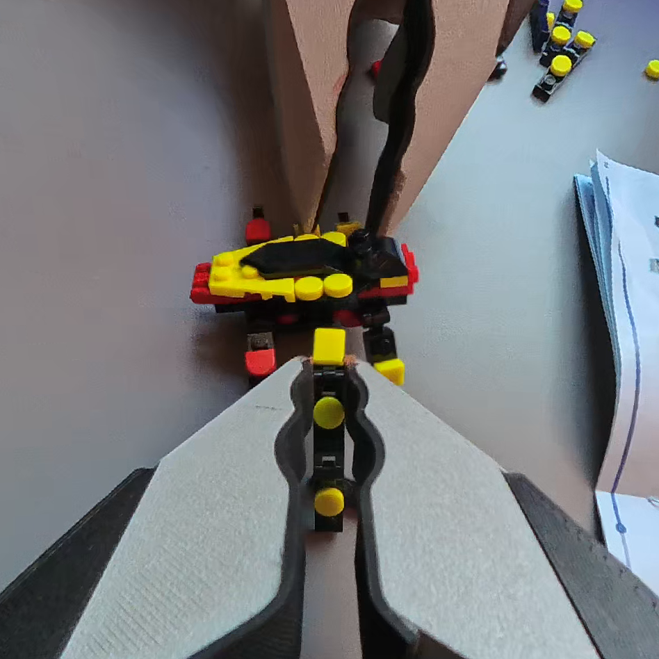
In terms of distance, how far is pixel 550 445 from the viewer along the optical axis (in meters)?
0.174

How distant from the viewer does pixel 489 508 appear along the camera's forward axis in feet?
0.276

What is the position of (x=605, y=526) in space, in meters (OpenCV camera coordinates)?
(0.083, 0.060, 0.160)

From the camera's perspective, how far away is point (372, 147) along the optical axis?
0.228 meters

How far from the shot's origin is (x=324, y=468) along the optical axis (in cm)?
13.9

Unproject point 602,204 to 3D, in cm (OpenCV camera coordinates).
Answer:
(9.8, -4.2, 21.1)

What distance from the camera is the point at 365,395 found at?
0.117m

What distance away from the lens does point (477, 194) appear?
8.77 inches

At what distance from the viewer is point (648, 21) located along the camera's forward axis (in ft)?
0.953

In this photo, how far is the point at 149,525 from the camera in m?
0.080

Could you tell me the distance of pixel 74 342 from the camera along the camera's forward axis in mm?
171

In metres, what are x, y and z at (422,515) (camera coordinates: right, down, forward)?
(0.015, 0.029, 0.083)

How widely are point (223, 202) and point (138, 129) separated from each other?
0.043 m
